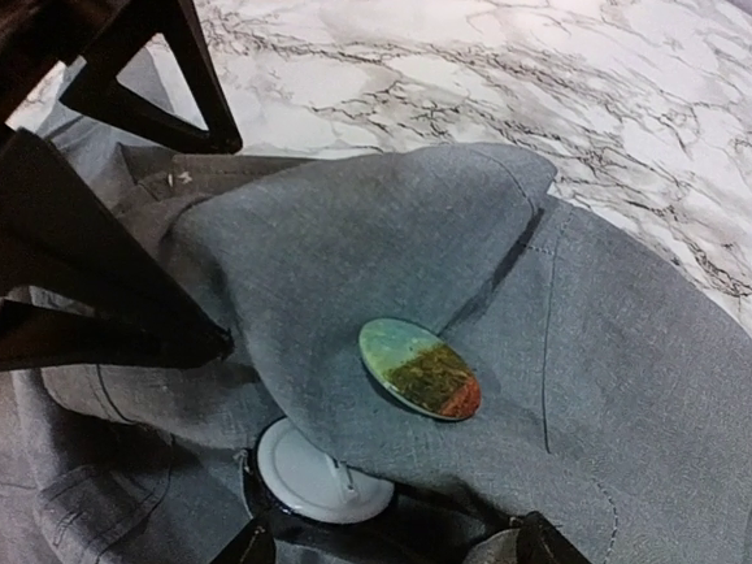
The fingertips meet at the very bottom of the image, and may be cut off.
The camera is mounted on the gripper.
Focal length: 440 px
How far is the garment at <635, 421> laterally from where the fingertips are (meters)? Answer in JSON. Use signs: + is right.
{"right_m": 0.092}
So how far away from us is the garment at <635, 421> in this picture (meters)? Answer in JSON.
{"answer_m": 0.147}
